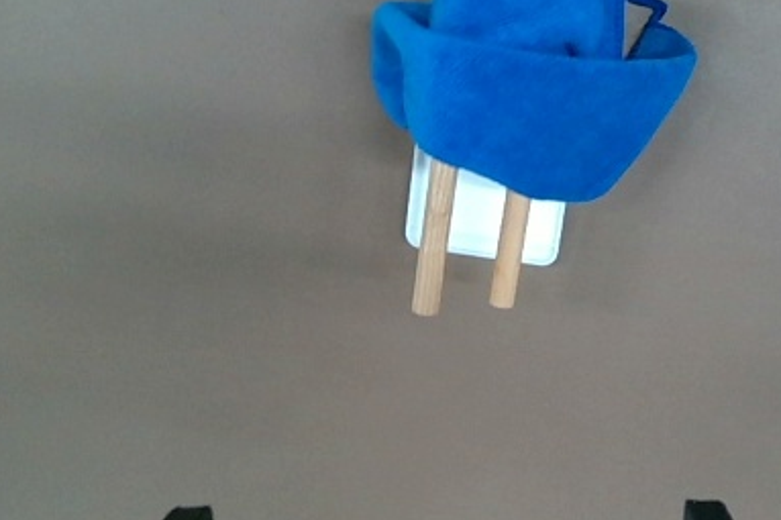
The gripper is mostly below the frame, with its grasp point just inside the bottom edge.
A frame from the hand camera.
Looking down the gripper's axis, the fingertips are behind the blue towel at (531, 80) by 24 cm.
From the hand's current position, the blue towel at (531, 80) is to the right.
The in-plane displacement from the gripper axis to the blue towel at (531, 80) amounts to 2 cm right and 11 cm up.
